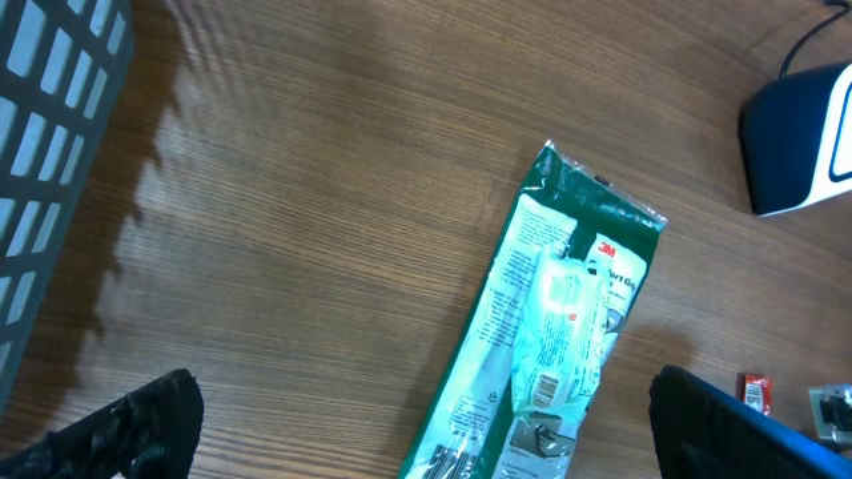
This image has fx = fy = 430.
(1) Check: the green packet near (474, 441) lies to the left of the end effector?
Solution: No
(2) How far left or right of the fingertips is the red packet near (755, 383)?
Solution: Should be 30.9 centimeters to the right.
(3) In the image, to point at the green packet near (474, 441), up or down for the end effector?
Solution: Down from the camera's view.
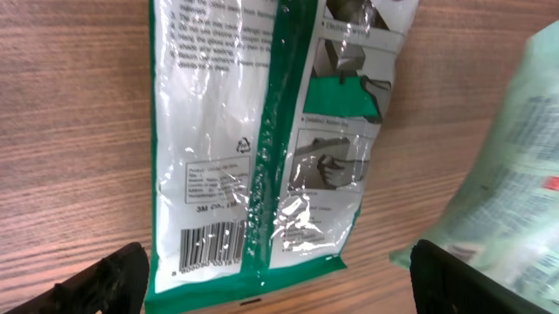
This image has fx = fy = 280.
(4) Check: the green packet near (495, 229) lies to the left of the end effector?
Solution: No
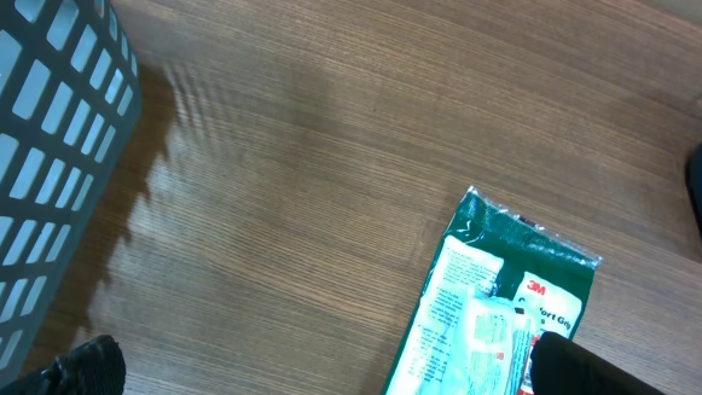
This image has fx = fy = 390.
(5) Check: the green glove package lies to the left of the end effector?
Solution: No
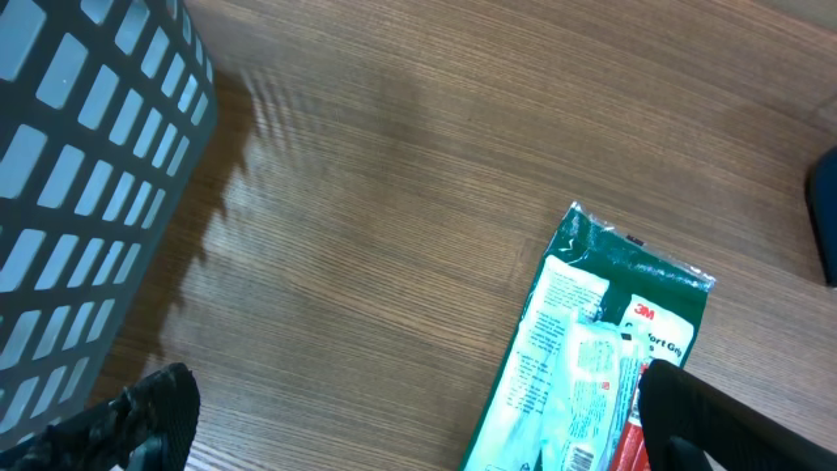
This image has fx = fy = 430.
(6) Check: the green packet lies to the left of the end effector?
Solution: No
